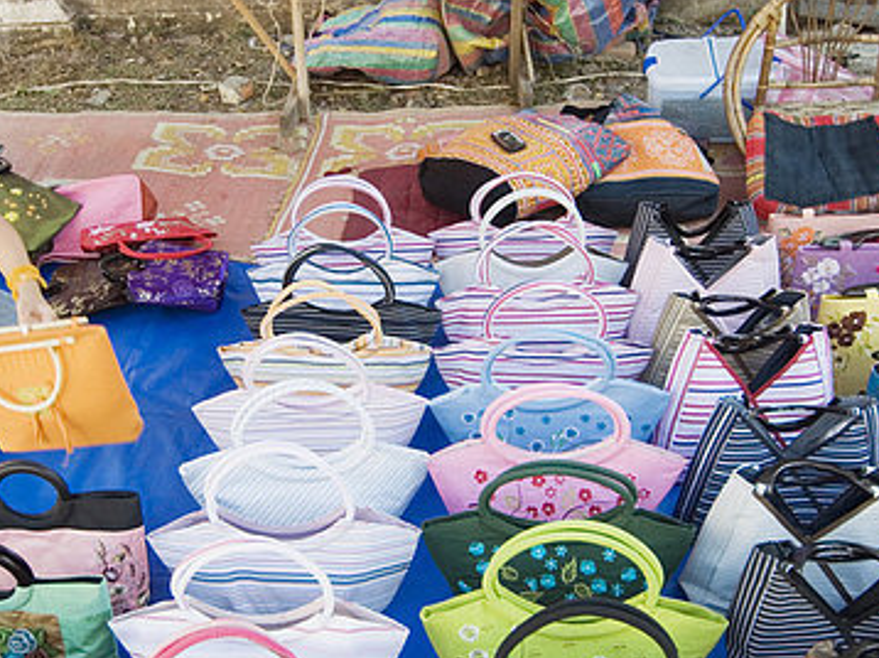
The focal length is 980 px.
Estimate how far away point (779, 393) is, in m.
2.213
